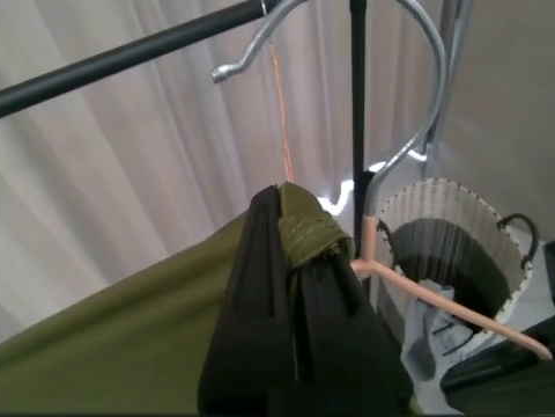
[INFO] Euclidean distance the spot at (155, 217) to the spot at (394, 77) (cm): 108
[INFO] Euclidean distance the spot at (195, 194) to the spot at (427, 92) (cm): 110
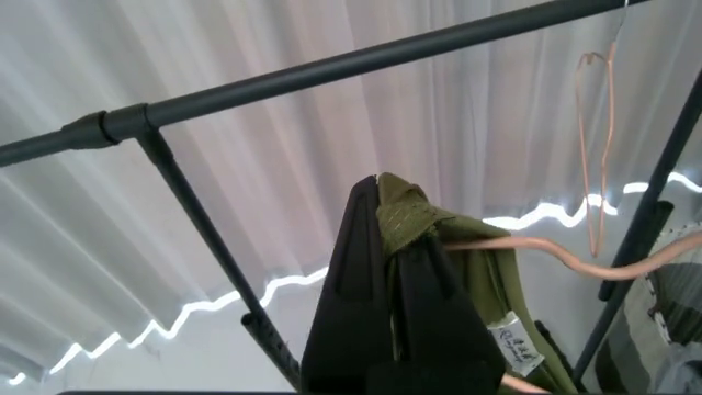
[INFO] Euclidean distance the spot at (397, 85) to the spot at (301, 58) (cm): 30
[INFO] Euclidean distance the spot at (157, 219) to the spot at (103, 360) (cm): 71
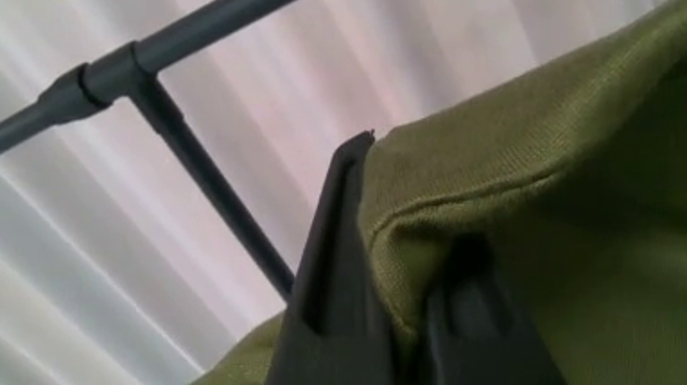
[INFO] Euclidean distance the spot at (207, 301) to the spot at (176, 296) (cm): 7
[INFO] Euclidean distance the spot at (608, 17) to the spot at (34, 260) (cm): 125
